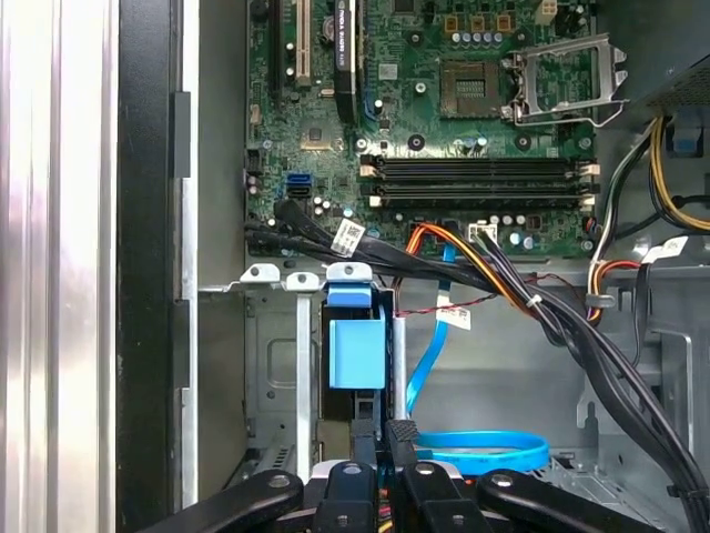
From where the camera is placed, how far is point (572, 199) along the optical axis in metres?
0.280

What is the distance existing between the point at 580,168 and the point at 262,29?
0.242m

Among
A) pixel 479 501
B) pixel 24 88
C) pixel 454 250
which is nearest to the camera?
pixel 479 501

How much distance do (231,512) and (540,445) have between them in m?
0.137

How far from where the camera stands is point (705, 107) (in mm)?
280

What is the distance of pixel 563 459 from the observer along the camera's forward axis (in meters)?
0.316

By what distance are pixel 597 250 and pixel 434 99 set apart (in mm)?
153

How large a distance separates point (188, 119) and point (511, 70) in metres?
0.241

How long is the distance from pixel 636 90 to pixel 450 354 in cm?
21.0

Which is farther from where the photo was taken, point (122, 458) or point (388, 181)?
point (388, 181)

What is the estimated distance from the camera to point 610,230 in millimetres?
299

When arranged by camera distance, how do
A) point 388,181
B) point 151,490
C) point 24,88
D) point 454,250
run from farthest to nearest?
point 24,88 > point 388,181 > point 454,250 > point 151,490

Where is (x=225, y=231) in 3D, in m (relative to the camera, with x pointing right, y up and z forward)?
(-0.077, 0.024, 0.267)

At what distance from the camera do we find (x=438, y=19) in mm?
313

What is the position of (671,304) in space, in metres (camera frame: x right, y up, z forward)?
(0.170, -0.018, 0.231)

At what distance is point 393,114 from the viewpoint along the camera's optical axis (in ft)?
1.024

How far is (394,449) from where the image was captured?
0.137m

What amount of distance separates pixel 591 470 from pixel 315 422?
0.240 metres

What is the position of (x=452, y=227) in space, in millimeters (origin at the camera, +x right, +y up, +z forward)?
(63, 28, 280)

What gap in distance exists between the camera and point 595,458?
313mm

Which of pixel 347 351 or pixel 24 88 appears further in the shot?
pixel 24 88

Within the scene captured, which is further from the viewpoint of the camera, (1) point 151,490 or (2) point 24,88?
(2) point 24,88

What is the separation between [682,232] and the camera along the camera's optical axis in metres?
0.302
